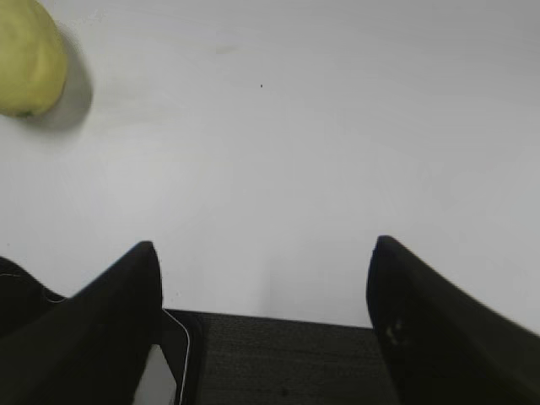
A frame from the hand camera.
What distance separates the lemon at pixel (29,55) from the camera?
~25.2 cm.

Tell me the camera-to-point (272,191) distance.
~29.7 cm.

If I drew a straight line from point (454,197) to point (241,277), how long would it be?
~16.2 cm.

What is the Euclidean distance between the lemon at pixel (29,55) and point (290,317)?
~23.5 cm.

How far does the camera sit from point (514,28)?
~31.8 cm.

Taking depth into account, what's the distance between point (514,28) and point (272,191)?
~22.3 cm.

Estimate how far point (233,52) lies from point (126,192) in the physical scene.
~12.8 cm.

